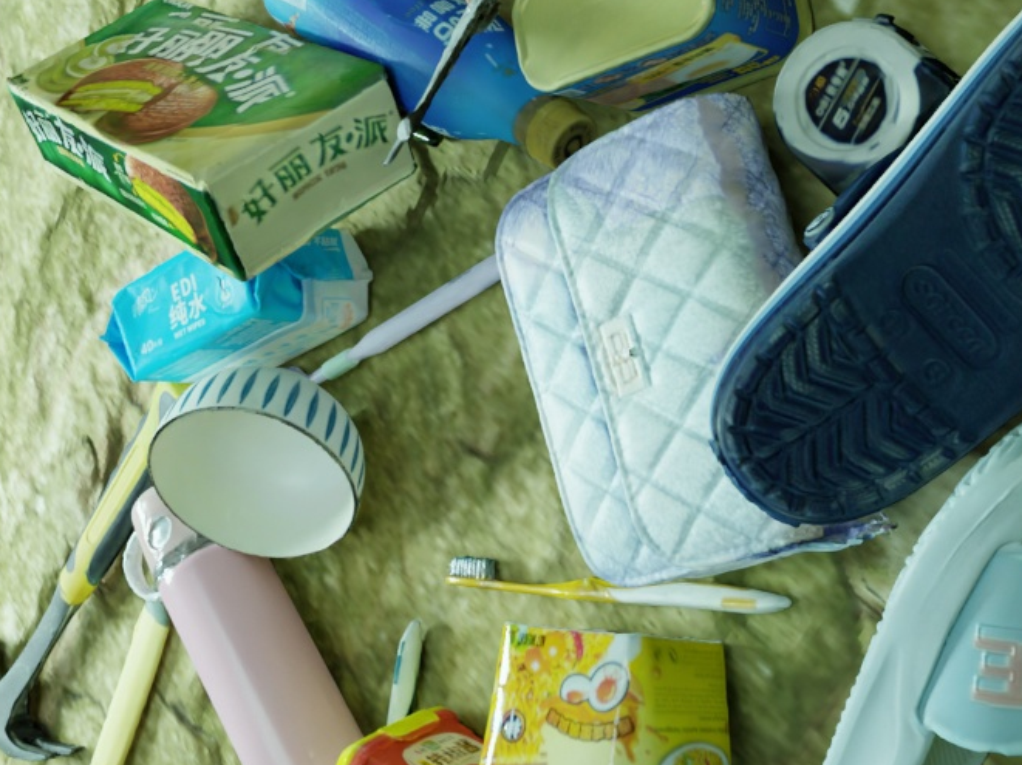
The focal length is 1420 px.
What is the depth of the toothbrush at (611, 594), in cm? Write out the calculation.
Edges: (449, 570), (789, 607)
Real size across the view: about 16.2 cm
Apparent size = sqrt((789 - 449)^2 + (607 - 570)^2) = 342 px
Distance from the camera = focal length * real size / apparent size = 1420 * 16.2 / 342 = 67.3 cm
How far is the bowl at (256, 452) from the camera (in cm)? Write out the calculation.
Edges: (147, 464), (365, 464)
Real size across the view: about 11.9 cm
Apparent size = 365 - 147 = 218 px
Distance from the camera = focal length * real size / apparent size = 1420 * 11.9 / 218 = 77.5 cm
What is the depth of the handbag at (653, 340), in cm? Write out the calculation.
Edges: (606, 133), (744, 567)
Real size across the view: about 19.7 cm
Apparent size = sqrt((744 - 606)^2 + (567 - 133)^2) = 455 px
Distance from the camera = focal length * real size / apparent size = 1420 * 19.7 / 455 = 61.5 cm
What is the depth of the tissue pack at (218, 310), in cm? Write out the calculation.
Edges: (102, 336), (370, 284)
Real size across the view: about 15.2 cm
Apparent size = sqrt((370 - 102)^2 + (336 - 284)^2) = 273 px
Distance from the camera = focal length * real size / apparent size = 1420 * 15.2 / 273 = 79.1 cm
